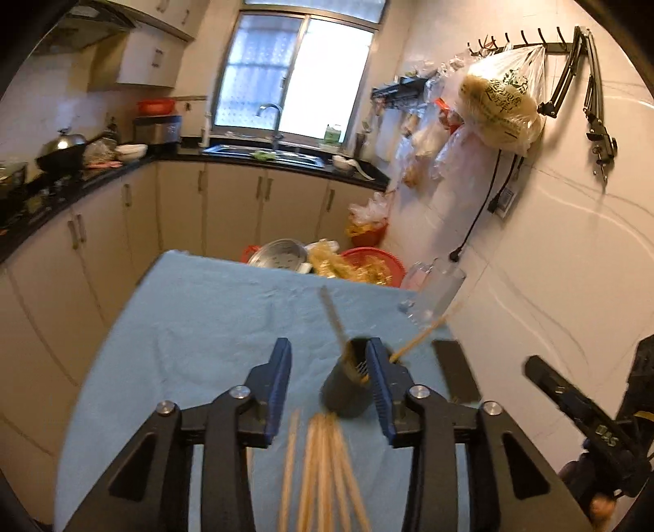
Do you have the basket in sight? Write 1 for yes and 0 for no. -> 1
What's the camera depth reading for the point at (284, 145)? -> Roughly 65.0 inches
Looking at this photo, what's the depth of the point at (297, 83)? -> Roughly 58.5 inches
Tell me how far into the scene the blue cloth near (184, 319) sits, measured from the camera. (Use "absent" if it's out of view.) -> Roughly 15.2 inches
